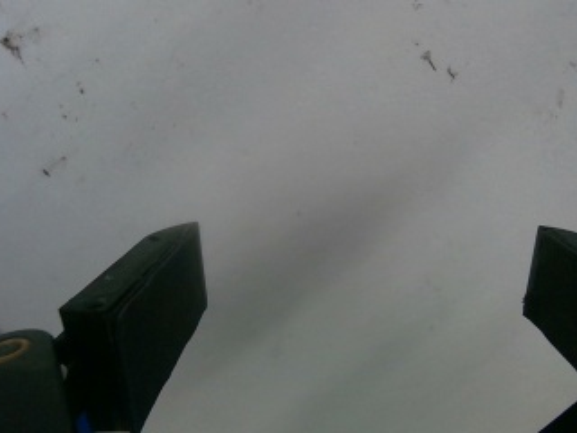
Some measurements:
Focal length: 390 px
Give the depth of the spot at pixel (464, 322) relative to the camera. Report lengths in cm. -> 16.0 cm
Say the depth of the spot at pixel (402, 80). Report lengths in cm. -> 14.2 cm
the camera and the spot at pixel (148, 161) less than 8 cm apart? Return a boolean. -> false
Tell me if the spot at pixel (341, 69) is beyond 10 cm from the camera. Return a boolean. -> true
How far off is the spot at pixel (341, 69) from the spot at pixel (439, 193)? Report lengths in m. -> 0.060 m
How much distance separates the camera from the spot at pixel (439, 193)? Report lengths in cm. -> 15.0 cm
